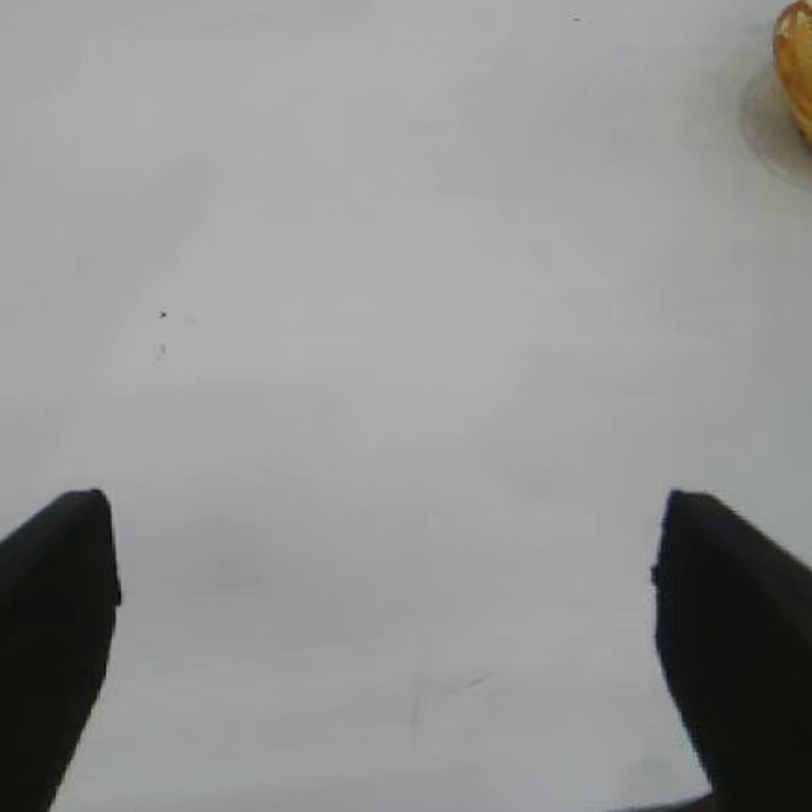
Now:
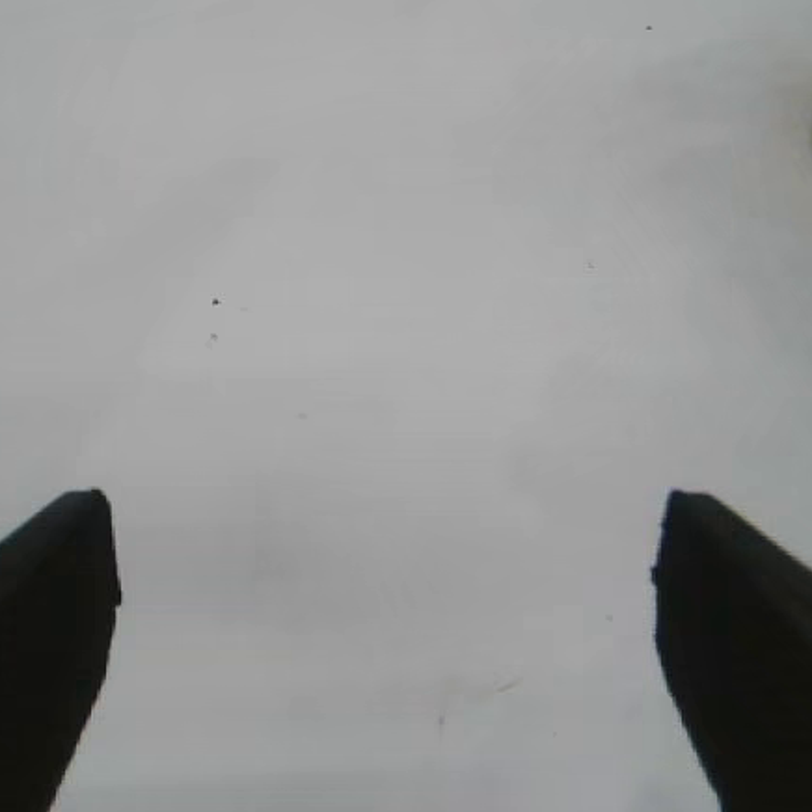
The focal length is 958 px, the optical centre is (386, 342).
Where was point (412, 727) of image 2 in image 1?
[394, 722]
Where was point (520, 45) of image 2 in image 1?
[454, 42]
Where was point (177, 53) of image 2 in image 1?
[111, 65]
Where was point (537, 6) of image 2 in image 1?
[468, 2]
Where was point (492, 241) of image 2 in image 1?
[440, 237]
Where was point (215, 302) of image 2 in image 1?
[170, 314]
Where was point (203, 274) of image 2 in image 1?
[154, 287]
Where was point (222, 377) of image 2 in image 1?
[180, 389]
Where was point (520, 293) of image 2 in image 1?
[471, 287]
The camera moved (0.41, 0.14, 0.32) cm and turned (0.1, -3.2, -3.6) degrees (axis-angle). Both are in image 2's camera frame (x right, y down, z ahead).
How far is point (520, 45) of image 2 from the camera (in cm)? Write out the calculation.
In image 1: (454, 42)
Lens distortion: small
Corrected for the turn = (454, 42) rotated by (-0.1, 3.2, 3.6) degrees = (527, 49)
Parallax in x = 527 - 520 = 7 px, too small to triangulate
Depth by eye: about 53.6 cm
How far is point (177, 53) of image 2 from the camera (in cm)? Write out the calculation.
In image 1: (111, 65)
Lens distortion: small
Corrected for the turn = (111, 65) rotated by (-0.1, 3.2, 3.6) degrees = (186, 56)
Parallax in x = 186 - 177 = 9 px, too small to triangulate
Depth by eye: about 56.9 cm
